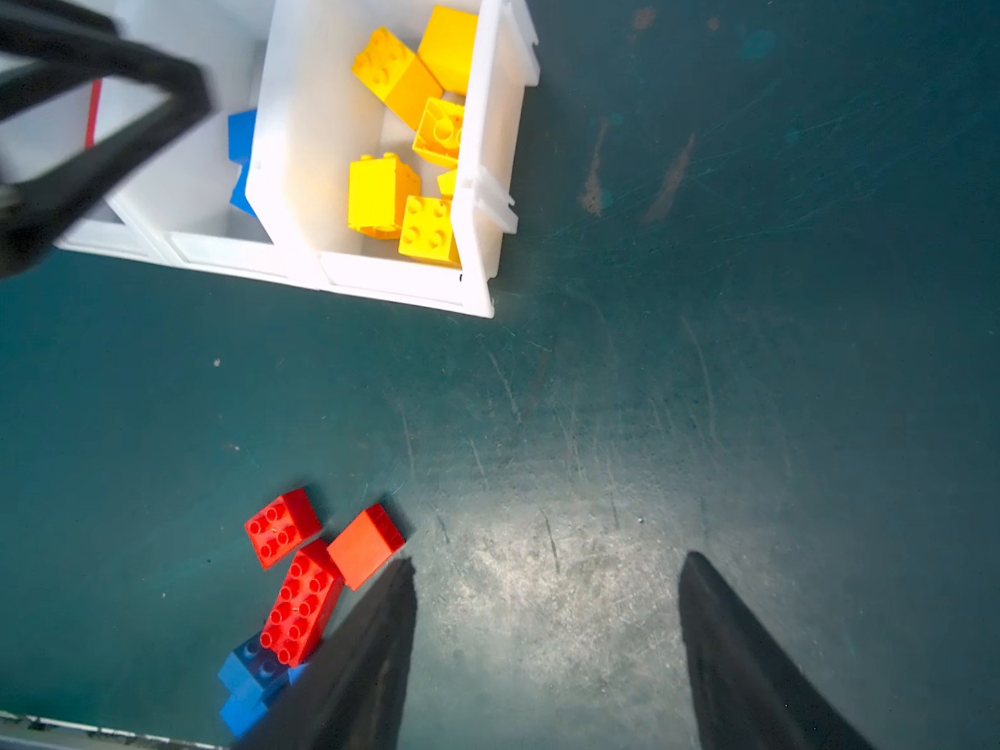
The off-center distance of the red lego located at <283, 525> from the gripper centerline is 6.7 in to the left.
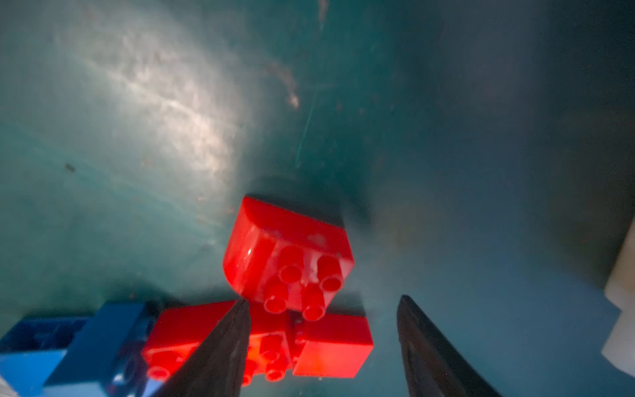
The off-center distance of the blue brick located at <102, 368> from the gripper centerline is 3.2 in to the left.
